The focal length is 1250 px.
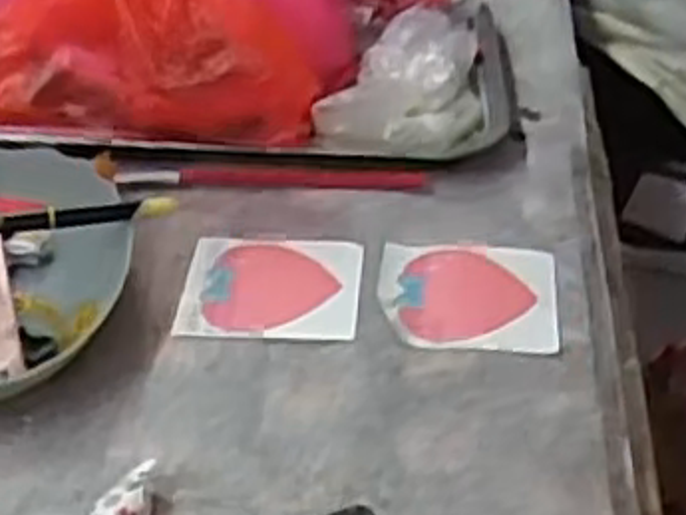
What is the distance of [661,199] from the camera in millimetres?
1015

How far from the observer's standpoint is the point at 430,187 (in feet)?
1.927

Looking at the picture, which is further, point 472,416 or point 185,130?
point 185,130

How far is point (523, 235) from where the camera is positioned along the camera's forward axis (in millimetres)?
558

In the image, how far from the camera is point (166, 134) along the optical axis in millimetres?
583

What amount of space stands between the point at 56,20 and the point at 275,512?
0.293m

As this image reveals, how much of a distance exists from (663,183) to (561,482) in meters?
0.626

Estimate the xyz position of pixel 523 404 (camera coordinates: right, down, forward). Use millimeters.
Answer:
(67, 54, 463)

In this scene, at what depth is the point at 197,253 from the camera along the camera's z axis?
0.538 m

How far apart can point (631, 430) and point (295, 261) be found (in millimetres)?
160

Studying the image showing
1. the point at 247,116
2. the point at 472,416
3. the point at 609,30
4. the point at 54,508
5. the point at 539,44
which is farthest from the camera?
the point at 609,30

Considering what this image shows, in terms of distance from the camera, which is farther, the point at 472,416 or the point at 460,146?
the point at 460,146

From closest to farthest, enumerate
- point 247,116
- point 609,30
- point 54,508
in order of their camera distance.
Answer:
1. point 54,508
2. point 247,116
3. point 609,30

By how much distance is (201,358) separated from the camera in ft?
1.581

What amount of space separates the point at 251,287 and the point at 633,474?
0.174 metres

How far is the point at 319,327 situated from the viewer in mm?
499

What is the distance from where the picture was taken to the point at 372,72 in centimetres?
65.1

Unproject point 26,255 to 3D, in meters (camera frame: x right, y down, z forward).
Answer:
(-0.136, -0.001, 0.528)

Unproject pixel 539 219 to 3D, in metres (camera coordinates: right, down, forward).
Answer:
(0.089, -0.017, 0.572)

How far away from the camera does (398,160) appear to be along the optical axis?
1.916ft

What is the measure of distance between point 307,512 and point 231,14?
27.1 cm

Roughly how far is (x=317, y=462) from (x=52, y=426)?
3.86 inches

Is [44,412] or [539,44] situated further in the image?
[539,44]
